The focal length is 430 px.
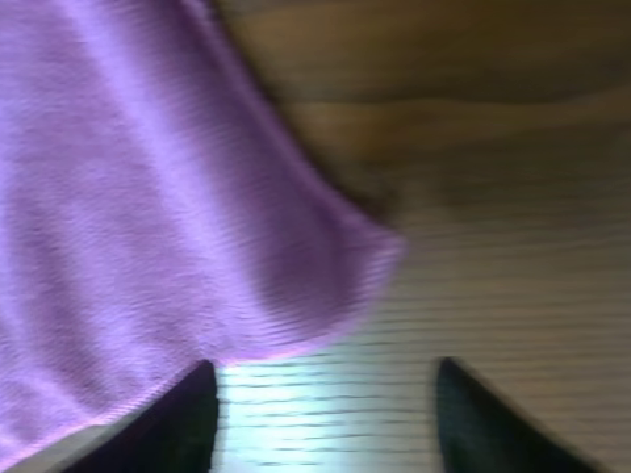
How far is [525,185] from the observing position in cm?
12.7

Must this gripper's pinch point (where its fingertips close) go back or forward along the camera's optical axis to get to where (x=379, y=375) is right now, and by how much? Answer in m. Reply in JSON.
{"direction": "forward", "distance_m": 0.051}

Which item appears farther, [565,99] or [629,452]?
[629,452]

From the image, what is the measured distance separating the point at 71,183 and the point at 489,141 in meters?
0.134

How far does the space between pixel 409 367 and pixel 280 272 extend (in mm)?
54

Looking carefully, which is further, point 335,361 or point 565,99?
point 335,361

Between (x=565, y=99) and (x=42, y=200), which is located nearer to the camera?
(x=565, y=99)

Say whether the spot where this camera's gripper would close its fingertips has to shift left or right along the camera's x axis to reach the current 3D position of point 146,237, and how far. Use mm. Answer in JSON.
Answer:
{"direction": "left", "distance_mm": 58}

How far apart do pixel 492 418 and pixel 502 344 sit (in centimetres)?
7.8

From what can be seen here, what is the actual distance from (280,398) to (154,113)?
0.105 meters

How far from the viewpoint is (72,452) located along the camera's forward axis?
16.8 centimetres

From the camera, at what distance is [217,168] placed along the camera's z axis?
0.135 metres

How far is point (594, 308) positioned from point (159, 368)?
14.8 cm

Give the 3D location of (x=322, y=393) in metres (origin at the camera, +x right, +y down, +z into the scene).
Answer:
(0.003, 0.055, 0.150)

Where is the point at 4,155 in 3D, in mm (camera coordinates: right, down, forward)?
(-103, -27, 142)

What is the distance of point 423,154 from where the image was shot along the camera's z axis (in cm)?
12.8

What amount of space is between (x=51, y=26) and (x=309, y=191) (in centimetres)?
9.4

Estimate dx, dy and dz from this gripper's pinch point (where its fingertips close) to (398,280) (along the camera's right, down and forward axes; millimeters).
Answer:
(26, -20, 43)

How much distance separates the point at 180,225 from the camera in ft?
0.463

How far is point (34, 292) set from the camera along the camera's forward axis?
6.02 inches

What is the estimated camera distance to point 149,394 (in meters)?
0.157

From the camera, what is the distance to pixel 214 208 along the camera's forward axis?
0.138 metres

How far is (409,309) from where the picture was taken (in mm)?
139

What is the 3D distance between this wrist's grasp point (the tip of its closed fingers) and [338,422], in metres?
0.066

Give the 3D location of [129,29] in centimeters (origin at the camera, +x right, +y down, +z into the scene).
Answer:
(-5.6, -6.2, 12.7)
